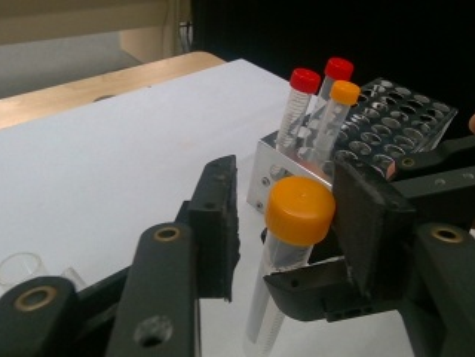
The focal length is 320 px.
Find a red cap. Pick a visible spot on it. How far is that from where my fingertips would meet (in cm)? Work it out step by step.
Where the fingertips would meet: pixel (280, 184), depth ≈ 11.2 cm
Red cap: pixel (306, 78), depth ≈ 23.4 cm
Ahead = object depth − fingertip depth = 23.4 − 11.2 = 12.2 cm
Right of the fingertips ≈ 3.0 cm
Down from the fingertips ≈ -7.5 cm
Distance = √(ahead² + right² + down²) = √(12.2² + 3.0² + (-7.5)²) = 14.6 cm
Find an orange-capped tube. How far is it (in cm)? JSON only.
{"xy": [302, 203], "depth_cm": 10.0}
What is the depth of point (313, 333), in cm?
22.7
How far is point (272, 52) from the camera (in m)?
1.229
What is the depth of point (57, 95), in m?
0.442
